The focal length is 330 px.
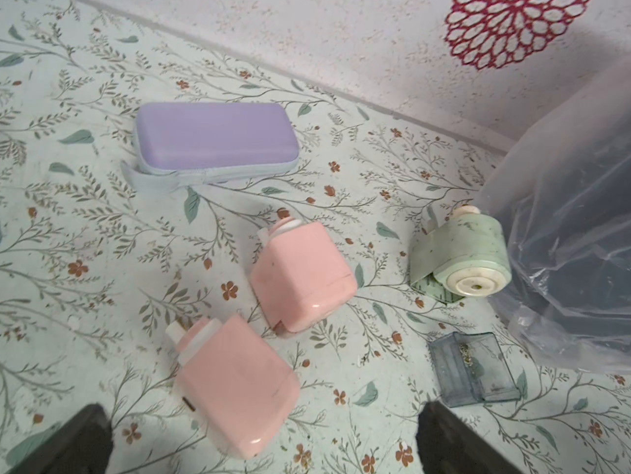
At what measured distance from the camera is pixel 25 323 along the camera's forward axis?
0.703ft

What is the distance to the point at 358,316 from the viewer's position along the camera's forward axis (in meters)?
0.33

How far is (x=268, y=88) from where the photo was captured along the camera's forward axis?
44.0 centimetres

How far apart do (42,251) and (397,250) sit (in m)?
0.35

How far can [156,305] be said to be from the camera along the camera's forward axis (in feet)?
0.85

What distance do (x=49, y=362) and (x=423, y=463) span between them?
0.806ft

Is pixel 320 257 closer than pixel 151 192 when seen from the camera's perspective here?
Yes

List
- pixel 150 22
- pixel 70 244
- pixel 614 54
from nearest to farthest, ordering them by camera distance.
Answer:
pixel 70 244 → pixel 150 22 → pixel 614 54

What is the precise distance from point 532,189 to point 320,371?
26.9 cm

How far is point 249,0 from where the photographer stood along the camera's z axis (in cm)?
43.5

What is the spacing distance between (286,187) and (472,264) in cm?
19.7

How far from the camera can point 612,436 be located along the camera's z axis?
38.4 centimetres

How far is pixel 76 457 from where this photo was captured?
68 millimetres

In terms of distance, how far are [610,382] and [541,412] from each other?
12.4 centimetres

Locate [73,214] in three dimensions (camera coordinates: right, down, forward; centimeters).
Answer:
(-21.3, -1.9, 26.3)

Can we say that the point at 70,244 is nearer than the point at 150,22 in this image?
Yes

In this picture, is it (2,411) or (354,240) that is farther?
(354,240)

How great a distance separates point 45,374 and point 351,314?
0.829 ft

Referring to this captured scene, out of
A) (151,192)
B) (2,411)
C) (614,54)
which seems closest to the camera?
(2,411)

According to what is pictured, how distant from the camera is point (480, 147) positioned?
23.40 inches

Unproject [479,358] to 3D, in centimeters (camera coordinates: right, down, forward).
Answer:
(16.4, 11.6, 36.4)

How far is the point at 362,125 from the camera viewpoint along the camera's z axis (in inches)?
18.82

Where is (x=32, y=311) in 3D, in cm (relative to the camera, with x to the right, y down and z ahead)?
(-21.1, 5.2, 22.0)
